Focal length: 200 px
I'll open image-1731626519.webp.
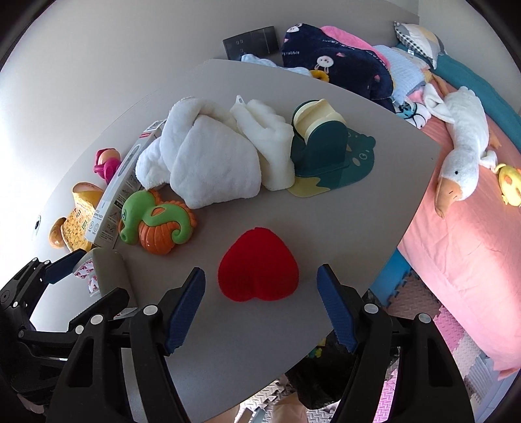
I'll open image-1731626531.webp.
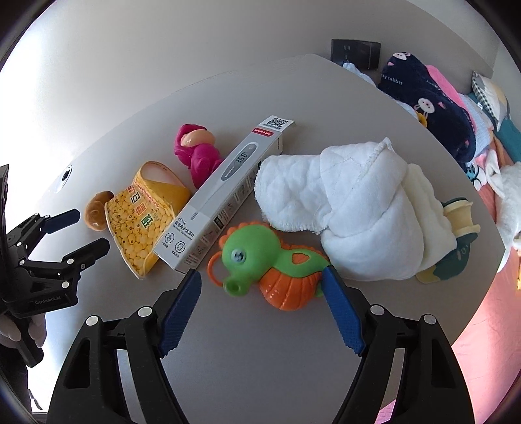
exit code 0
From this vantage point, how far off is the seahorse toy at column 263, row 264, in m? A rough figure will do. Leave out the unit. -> 0.12
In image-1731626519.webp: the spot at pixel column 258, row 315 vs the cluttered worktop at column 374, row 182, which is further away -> cluttered worktop at column 374, row 182
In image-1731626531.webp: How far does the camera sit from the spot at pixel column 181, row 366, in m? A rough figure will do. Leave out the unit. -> 0.11
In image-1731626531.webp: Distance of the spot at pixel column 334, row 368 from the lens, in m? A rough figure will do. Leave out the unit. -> 0.10
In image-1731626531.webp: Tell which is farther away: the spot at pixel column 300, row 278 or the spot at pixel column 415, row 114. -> spot at pixel column 415, row 114
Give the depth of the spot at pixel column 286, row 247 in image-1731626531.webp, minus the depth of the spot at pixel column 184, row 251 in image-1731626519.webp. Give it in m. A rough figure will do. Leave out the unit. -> -0.02
